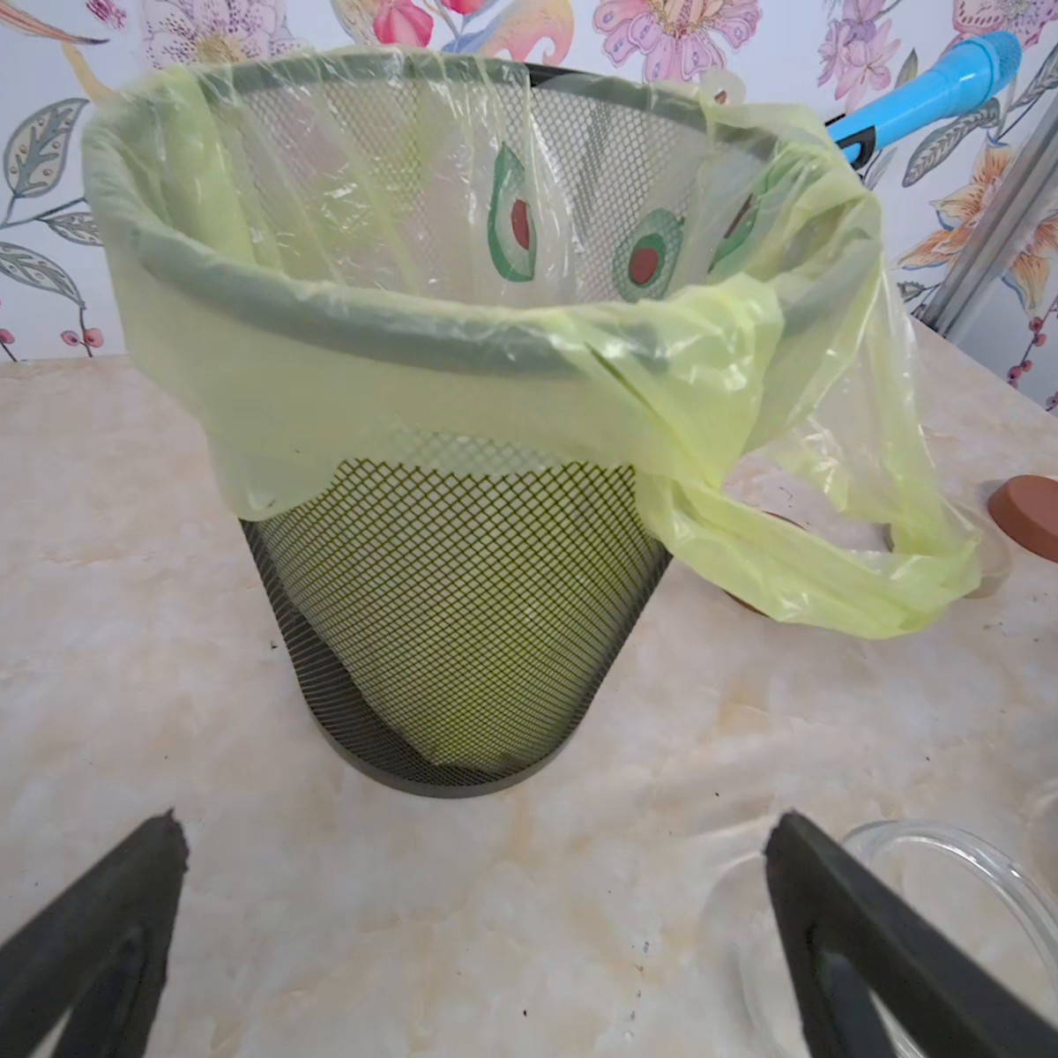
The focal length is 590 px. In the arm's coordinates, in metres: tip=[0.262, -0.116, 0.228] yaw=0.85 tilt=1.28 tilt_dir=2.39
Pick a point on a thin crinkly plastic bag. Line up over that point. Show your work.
Thin crinkly plastic bag: at (425, 251)
Going straight down, the gripper lands at: (433, 1054)
Gap right in the image ≈ -0.024 m
Gap up in the image ≈ 0.260 m
Image right, in the arm's axes = (cos(yaw), sin(yaw)) = (cos(0.85), sin(0.85)) = (0.660, 0.751)
Image up, in the arm's axes = (-sin(yaw), cos(yaw)) = (-0.751, 0.660)
Move = gap right × image right + gap up × image up = -0.024 × (0.660, 0.751) + 0.260 × (-0.751, 0.660) = (-0.211, 0.154) m
Goal = tip + move = (0.262, -0.116) + (-0.211, 0.154) = (0.051, 0.038) m
Distance to move = √((-0.211)² + 0.154²) = 0.261 m
Lined up before the move (within 0.02 m)? 0.261 ≥ 0.02, so no
